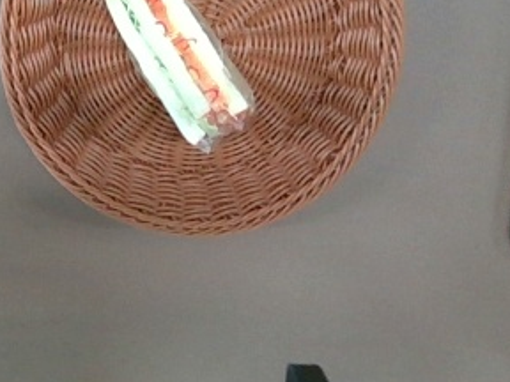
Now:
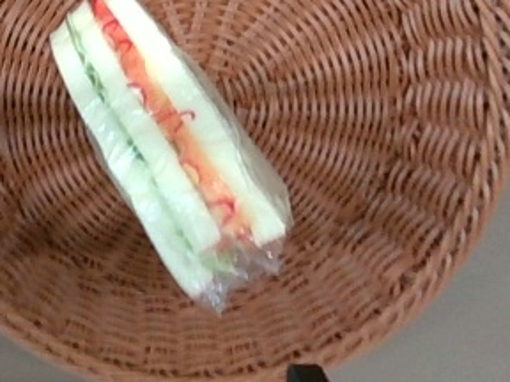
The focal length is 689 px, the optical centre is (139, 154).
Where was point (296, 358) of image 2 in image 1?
[257, 211]
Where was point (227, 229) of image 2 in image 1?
[214, 105]
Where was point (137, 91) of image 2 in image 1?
[161, 26]
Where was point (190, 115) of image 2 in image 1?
[193, 41]
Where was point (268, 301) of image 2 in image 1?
[241, 176]
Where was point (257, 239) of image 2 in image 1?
[231, 111]
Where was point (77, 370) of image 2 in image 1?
[113, 214]
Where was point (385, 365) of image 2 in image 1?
[321, 229]
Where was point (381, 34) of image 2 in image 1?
out of view
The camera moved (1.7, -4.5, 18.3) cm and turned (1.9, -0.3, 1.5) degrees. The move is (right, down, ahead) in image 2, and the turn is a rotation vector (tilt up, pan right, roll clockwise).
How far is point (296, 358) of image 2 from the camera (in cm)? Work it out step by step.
In image 1: (257, 211)
Lens distortion: small
Corrected for the turn = (257, 211) rotated by (-1.9, 0.3, -1.5) degrees = (263, 231)
Disparity in y = 231 - 358 = -127 px
Pixels from centre = 231 - 154 = 77 px
Depth = (focal length * move down - pixels from centre * move ahead) / disparity = (689 * (-4.5) - 77 * 18.3) / (-127) = (-3100.5 - 1409.1) / (-127) = -4509.6 / (-127) = 35.5 cm
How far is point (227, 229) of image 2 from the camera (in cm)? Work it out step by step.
In image 1: (214, 105)
Lens distortion: small
Corrected for the turn = (214, 105) rotated by (-1.9, 0.3, -1.5) degrees = (217, 126)
Disparity in y = 126 - 229 = -103 px
Pixels from centre = 126 - 154 = -28 px
Depth = (focal length * move down - pixels from centre * move ahead) / disparity = (689 * (-4.5) - (-28) * 18.3) / (-103) = (-3100.5 - (-512.4)) / (-103) = -2588.1 / (-103) = 25.1 cm
